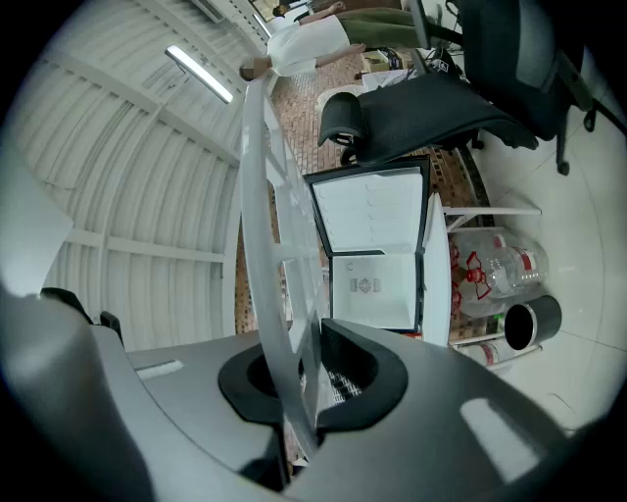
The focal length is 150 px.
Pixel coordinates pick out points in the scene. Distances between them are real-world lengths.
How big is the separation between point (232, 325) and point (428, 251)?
6.582ft

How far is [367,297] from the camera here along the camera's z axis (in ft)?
2.962

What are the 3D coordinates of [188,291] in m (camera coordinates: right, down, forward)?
(-1.549, 0.521, 1.450)

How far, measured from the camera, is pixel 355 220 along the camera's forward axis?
0.596m

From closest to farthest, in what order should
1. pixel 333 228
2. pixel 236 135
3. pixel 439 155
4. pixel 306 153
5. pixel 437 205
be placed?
1. pixel 437 205
2. pixel 333 228
3. pixel 439 155
4. pixel 306 153
5. pixel 236 135

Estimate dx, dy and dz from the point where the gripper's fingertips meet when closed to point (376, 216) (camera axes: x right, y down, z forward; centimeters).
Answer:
(25.2, -18.4, 45.0)

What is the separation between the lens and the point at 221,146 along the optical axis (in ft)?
5.478

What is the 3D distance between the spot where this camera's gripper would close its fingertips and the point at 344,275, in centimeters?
85.8

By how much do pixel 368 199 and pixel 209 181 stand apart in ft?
7.279

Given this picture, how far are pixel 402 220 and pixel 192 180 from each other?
2297 mm

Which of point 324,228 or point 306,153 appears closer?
point 324,228

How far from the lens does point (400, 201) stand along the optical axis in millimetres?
487

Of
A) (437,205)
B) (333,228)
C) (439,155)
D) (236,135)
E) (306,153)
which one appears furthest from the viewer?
(236,135)

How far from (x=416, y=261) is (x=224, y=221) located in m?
2.347

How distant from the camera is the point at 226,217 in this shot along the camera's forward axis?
6.629ft

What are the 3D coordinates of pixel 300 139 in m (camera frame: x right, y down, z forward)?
(-0.180, -1.330, 1.553)

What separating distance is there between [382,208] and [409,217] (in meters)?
0.113

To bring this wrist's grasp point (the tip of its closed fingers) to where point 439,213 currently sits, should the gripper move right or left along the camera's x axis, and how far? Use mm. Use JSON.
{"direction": "right", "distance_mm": 415}

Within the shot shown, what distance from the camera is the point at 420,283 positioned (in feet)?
2.093

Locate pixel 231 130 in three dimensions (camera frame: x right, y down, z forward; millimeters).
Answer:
(-1445, -2052, 1954)

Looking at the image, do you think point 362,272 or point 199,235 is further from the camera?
point 199,235

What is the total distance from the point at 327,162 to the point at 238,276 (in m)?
1.575

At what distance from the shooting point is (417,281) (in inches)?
25.31

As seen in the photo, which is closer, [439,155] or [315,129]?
[439,155]

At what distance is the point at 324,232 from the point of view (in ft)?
2.220

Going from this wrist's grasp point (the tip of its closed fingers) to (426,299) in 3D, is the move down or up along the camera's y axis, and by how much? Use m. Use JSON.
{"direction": "down", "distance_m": 0.186}

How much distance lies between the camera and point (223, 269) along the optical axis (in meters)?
1.717
